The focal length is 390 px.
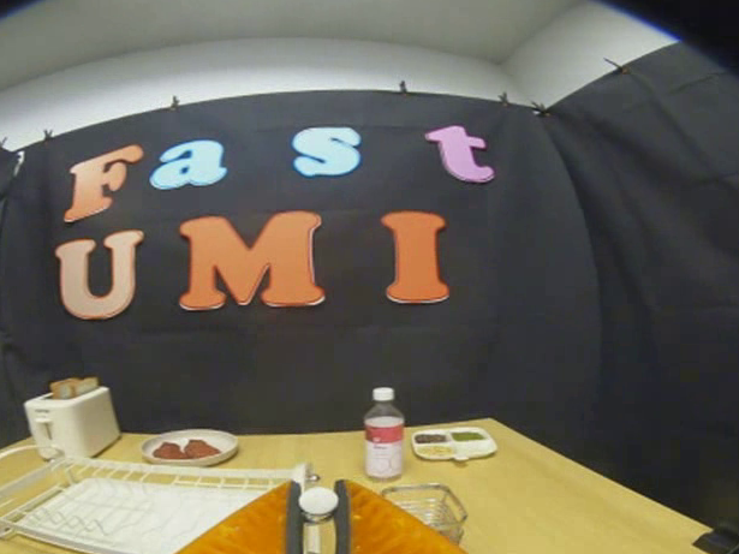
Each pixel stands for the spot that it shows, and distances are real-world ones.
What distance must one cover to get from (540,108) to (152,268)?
126.4 centimetres

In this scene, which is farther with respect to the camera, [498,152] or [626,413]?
[498,152]

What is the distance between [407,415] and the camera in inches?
34.30

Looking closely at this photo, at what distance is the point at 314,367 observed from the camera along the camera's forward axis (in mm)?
868

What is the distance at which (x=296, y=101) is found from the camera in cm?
100.7

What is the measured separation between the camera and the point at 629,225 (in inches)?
33.08

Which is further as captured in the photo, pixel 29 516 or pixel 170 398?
pixel 170 398

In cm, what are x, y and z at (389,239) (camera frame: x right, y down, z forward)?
(5.1, -10.4, 94.7)

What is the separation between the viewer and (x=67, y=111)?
0.979m

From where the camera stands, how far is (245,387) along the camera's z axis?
0.841 m

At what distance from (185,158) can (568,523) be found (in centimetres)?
117.3

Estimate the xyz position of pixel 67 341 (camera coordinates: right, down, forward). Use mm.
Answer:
(-790, 160, 807)

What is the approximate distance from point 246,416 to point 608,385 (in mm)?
926

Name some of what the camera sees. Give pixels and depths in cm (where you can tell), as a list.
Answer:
- clear bottle (383,434)
- white compartment tray (453,445): 66.0 cm
- white toaster (73,418): 51.7 cm
- shallow dish (189,447): 63.7 cm

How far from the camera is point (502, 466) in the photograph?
55.6 centimetres

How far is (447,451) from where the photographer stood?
0.632 meters

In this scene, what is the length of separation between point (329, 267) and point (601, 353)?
0.751m

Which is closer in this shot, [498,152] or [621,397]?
[621,397]
